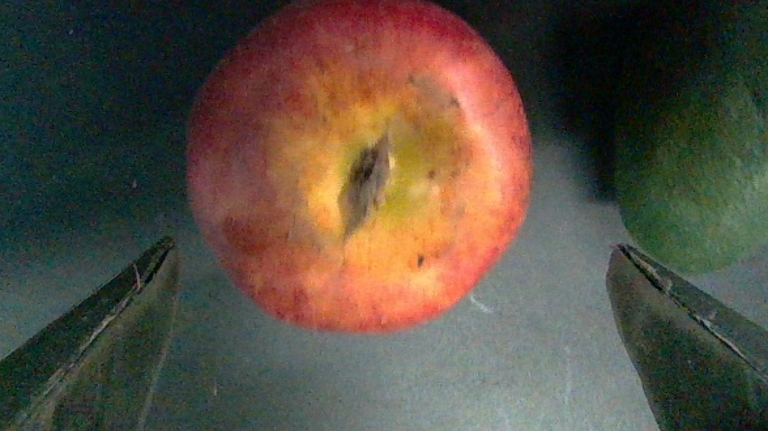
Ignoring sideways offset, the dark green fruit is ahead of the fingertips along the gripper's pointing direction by 1.7 cm.
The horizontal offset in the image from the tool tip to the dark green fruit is 6.3 cm to the right.
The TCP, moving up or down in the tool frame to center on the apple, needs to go 2.7 cm up.
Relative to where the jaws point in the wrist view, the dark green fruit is 2.4 cm up.
